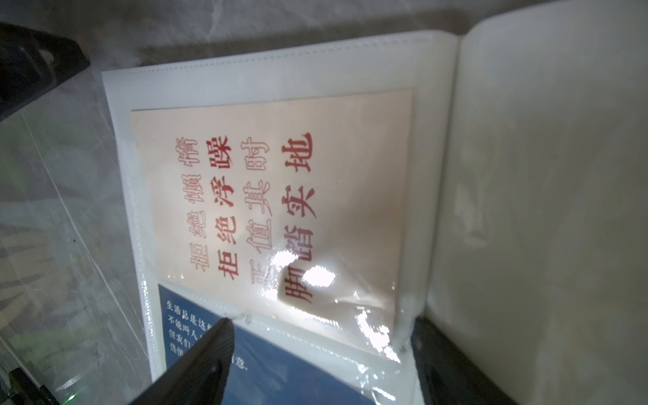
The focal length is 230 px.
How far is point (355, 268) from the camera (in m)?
0.093
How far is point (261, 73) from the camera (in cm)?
9.1
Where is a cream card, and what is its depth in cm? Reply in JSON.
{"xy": [277, 182], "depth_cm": 9.7}
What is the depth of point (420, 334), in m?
0.088
